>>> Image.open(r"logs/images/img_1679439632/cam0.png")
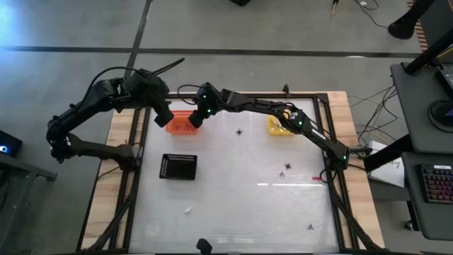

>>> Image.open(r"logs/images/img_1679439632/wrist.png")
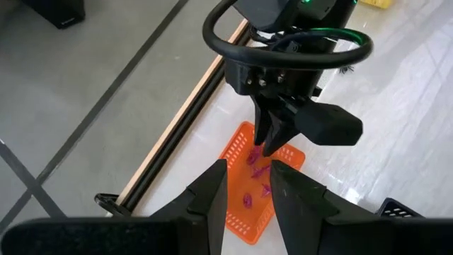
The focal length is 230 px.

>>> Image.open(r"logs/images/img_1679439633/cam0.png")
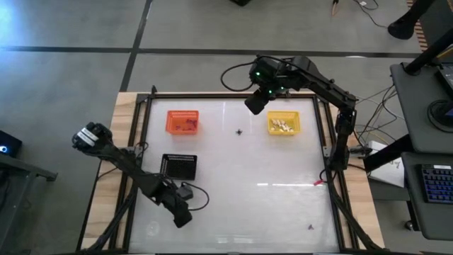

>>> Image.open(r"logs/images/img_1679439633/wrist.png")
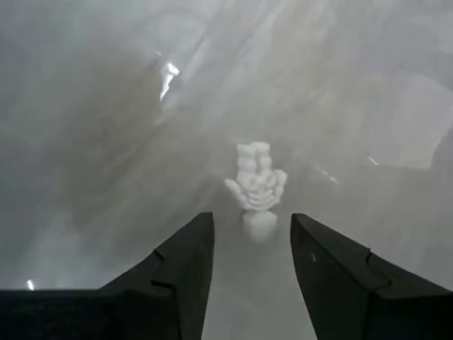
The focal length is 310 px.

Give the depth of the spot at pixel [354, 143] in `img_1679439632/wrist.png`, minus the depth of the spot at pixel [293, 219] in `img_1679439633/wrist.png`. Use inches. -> 4.5 in
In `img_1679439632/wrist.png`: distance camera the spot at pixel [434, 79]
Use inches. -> 15.2 in
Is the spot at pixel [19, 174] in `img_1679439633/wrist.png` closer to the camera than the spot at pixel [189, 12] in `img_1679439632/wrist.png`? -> Yes
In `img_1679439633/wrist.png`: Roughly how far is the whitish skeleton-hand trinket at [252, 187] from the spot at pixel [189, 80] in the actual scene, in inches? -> 1.7 in
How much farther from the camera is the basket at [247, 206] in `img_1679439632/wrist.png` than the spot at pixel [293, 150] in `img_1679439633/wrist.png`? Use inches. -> 10.6 in
